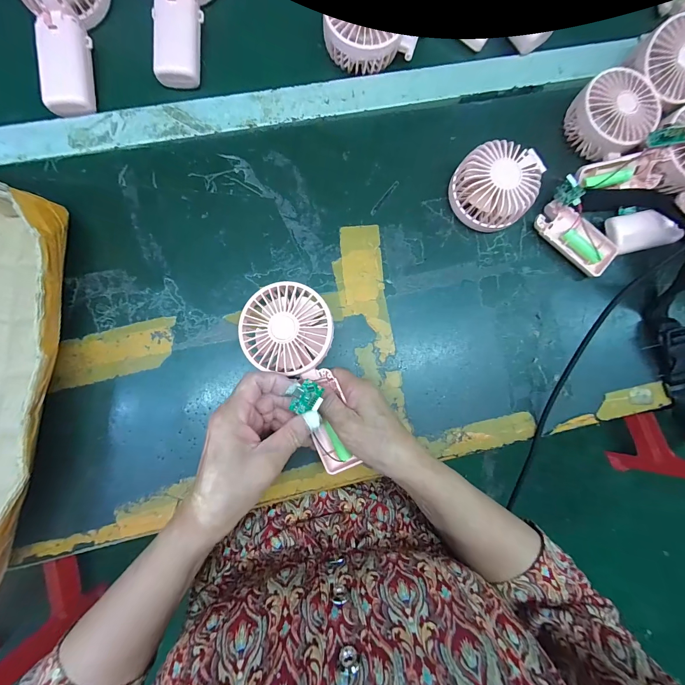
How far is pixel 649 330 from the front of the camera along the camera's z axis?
0.361 m

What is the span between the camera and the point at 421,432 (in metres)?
0.333

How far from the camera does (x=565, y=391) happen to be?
1.142 ft

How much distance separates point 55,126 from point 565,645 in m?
0.651

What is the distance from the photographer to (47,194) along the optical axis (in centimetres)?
32.6

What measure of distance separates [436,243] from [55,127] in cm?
42.5

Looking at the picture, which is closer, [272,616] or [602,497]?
[272,616]

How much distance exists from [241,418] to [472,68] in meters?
0.468

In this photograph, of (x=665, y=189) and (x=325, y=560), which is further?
(x=665, y=189)

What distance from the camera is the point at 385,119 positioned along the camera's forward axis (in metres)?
0.363

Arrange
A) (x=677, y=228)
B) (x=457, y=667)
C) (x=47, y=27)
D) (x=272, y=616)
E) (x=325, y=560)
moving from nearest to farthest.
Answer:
(x=457, y=667)
(x=272, y=616)
(x=325, y=560)
(x=47, y=27)
(x=677, y=228)

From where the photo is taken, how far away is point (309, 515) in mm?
320

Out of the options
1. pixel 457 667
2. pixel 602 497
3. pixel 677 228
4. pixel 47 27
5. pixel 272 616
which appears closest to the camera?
pixel 457 667

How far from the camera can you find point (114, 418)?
314mm

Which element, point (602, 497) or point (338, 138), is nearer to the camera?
point (338, 138)

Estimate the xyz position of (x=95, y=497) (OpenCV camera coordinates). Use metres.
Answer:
(-0.240, 0.151, 0.304)

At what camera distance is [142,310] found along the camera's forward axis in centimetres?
32.4

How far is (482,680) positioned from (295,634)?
110 millimetres

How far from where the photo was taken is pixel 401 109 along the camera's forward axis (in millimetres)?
363

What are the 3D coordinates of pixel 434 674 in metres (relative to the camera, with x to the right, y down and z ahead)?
(0.052, 0.187, 0.176)

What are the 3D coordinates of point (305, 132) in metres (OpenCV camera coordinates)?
(-0.042, -0.238, 0.355)

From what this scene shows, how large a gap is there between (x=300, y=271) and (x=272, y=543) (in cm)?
27.4

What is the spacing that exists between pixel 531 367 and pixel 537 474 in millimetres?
1455
